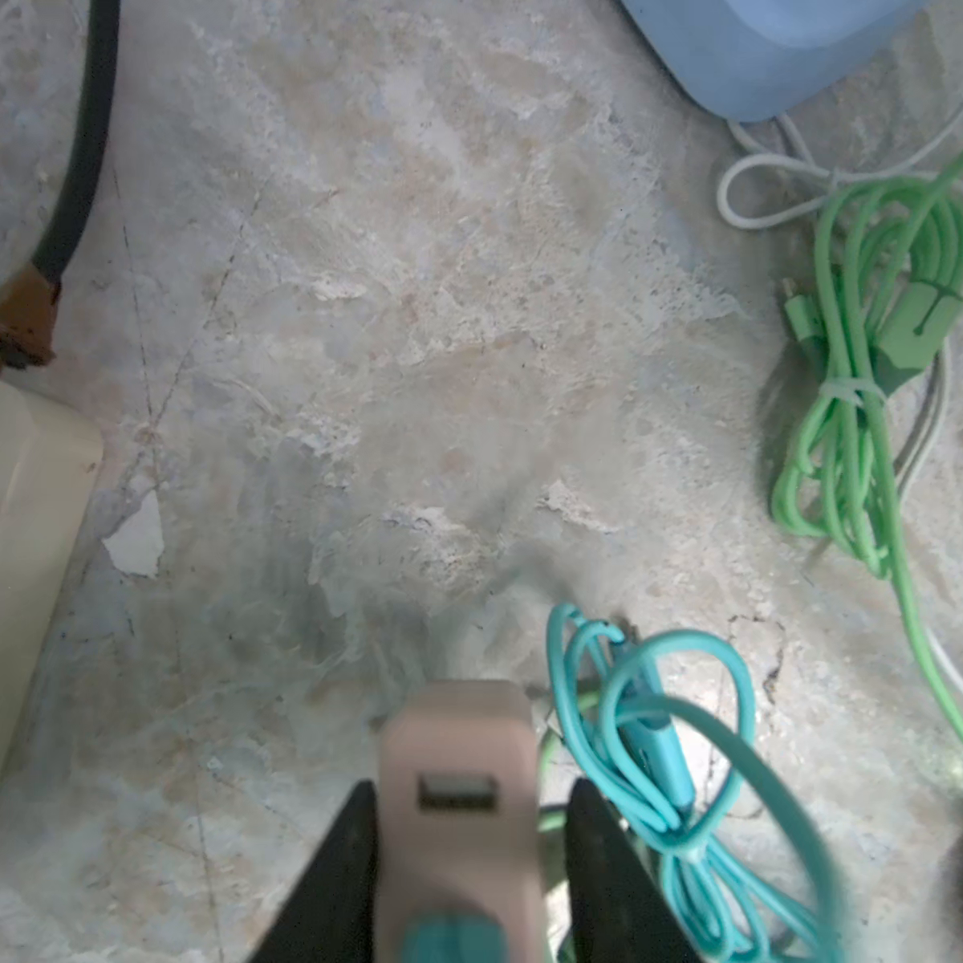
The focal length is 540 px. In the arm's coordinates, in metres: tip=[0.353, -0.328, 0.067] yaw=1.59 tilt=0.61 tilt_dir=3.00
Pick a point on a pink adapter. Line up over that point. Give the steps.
Pink adapter: pixel (454, 741)
Where the gripper would land: (473, 796)
Gap right in the picture: about -0.005 m
Gap up in the picture: about 0.014 m
Picture right, in the arm's axes = (cos(yaw), sin(yaw)) = (cos(1.59), sin(1.59)) = (-0.019, 1.000)
Picture up, in the arm's axes = (-sin(yaw), cos(yaw)) = (-1.000, -0.019)
Move = gap right * picture right + gap up * picture up = -0.005 * (-0.019, 1.000) + 0.014 * (-1.000, -0.019) = (-0.014, -0.005) m
Goal = tip + move = (0.353, -0.328) + (-0.014, -0.005) = (0.339, -0.333) m
Distance to move = sqrt((-0.014)^2 + (-0.005)^2) = 0.015 m
Lined up to begin with (within 0.02 m)? 0.015 < 0.02, so yes
